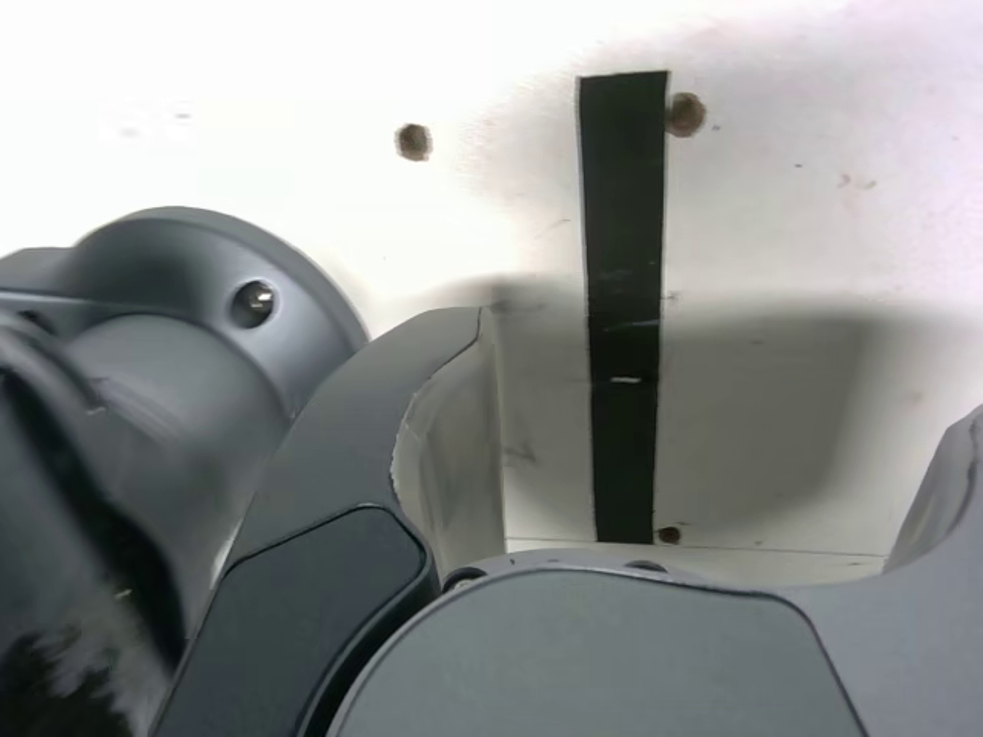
the black strip at pixel column 622, row 106 span across: 19 mm
depth at the black strip at pixel column 622, row 106: 136 mm
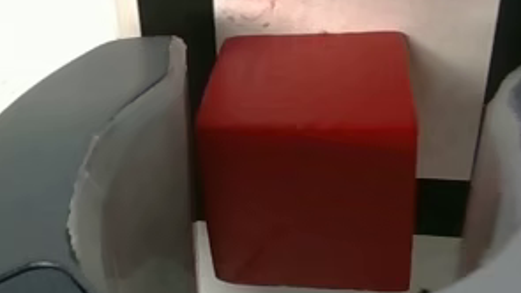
the red cube at pixel column 308, row 133 span across: 39 mm
depth at the red cube at pixel column 308, row 133: 123 mm
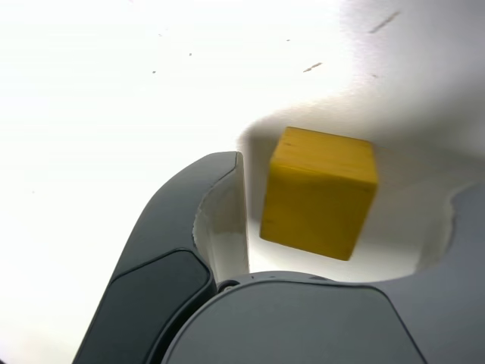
the yellow cube at pixel column 322, row 178 span across: 39 mm
depth at the yellow cube at pixel column 322, row 178: 109 mm
